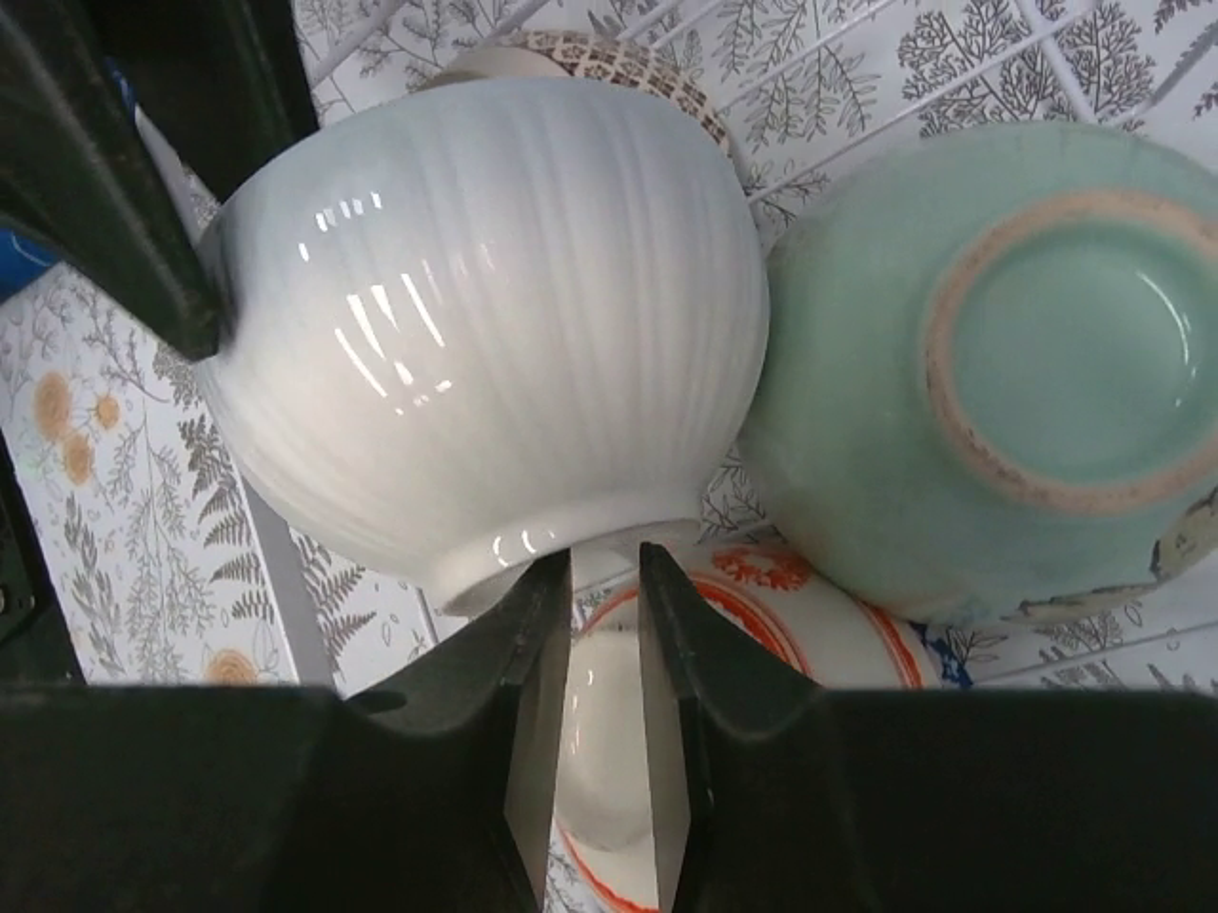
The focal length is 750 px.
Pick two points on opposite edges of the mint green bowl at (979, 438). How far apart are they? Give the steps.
Physical size: about 10.3 cm
Edges: (979, 130), (979, 622)
Size in the image = 622 - 130 = 492 px
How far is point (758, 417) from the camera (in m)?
0.173
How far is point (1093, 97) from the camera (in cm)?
20.3
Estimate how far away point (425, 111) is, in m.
0.108
